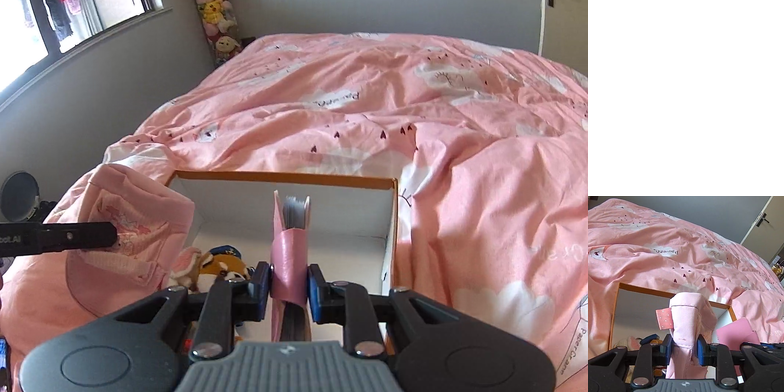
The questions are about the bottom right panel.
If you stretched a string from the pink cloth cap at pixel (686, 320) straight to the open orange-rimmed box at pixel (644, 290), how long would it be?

Approximately 194 millimeters

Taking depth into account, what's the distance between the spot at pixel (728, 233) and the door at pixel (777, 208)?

Approximately 911 millimeters

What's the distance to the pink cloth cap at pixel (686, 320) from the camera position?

Approximately 133 millimeters

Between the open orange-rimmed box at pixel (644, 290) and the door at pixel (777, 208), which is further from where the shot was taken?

The door

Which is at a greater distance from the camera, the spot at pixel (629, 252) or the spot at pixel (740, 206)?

The spot at pixel (740, 206)

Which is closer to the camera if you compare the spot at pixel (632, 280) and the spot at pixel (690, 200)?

The spot at pixel (632, 280)

